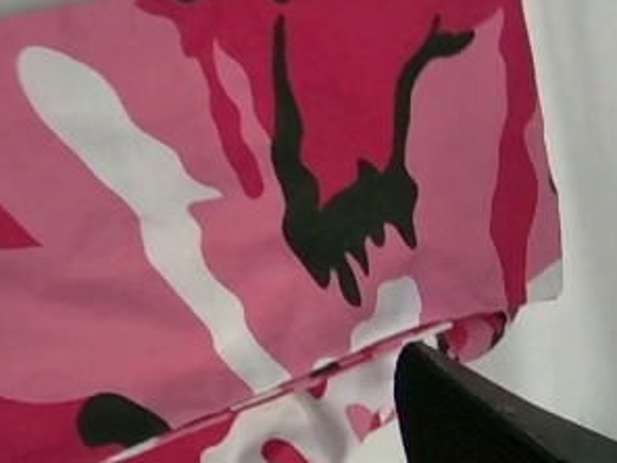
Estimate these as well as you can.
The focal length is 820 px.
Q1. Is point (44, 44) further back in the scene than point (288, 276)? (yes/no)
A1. no

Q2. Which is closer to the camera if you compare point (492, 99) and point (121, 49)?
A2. point (121, 49)

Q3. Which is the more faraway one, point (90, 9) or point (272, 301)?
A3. point (272, 301)

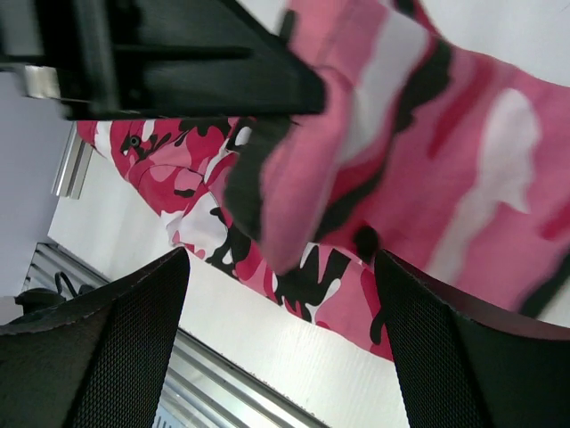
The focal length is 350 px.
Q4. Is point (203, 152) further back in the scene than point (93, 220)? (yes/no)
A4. no

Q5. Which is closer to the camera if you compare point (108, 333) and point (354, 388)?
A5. point (108, 333)

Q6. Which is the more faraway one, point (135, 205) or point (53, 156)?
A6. point (53, 156)

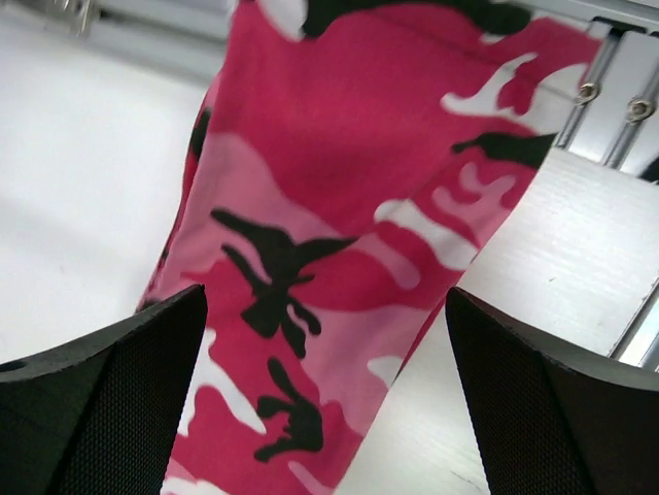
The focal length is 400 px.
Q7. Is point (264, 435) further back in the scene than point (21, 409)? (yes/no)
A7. yes

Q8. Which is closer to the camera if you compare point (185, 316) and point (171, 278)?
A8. point (185, 316)

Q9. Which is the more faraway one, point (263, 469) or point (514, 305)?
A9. point (263, 469)

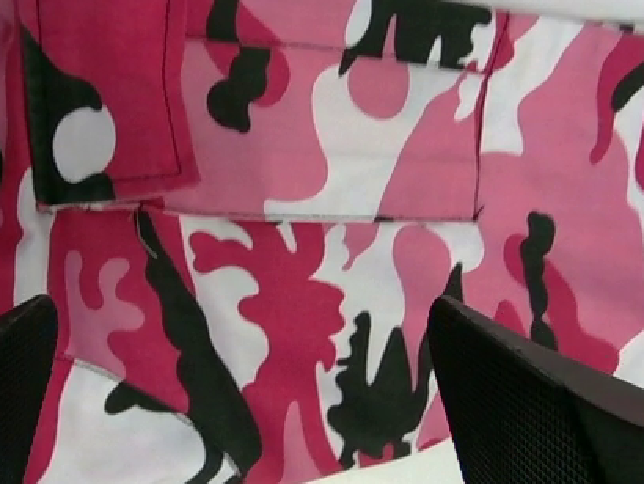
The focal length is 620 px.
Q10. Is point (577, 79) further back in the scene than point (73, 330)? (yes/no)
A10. yes

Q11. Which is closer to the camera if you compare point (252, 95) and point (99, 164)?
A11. point (99, 164)

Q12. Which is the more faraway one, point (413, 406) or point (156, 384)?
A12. point (413, 406)

